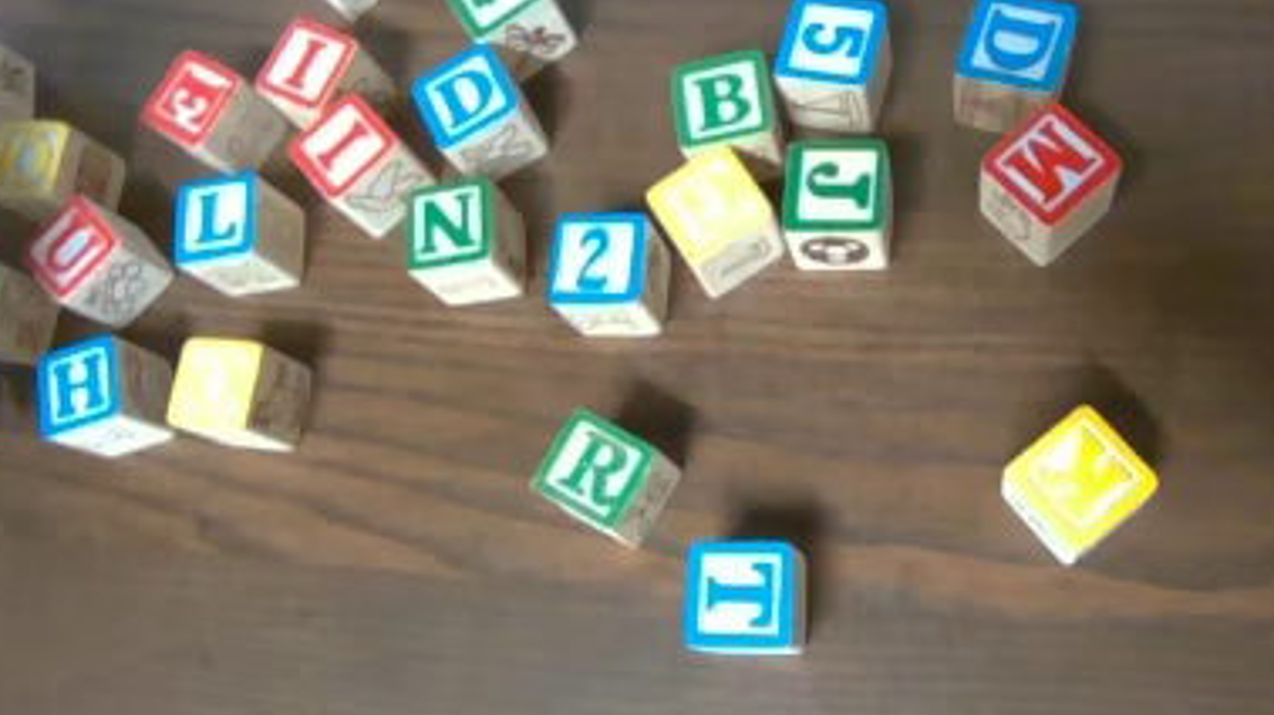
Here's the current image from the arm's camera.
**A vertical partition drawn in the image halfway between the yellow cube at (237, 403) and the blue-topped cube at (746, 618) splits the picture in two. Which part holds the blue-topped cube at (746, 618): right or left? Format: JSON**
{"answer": "right"}

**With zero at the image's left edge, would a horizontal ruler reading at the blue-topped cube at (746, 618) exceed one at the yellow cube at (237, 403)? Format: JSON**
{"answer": "yes"}

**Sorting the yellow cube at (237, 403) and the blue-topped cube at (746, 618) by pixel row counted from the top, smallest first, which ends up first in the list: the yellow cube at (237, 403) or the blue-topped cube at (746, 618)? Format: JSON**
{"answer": "the yellow cube"}

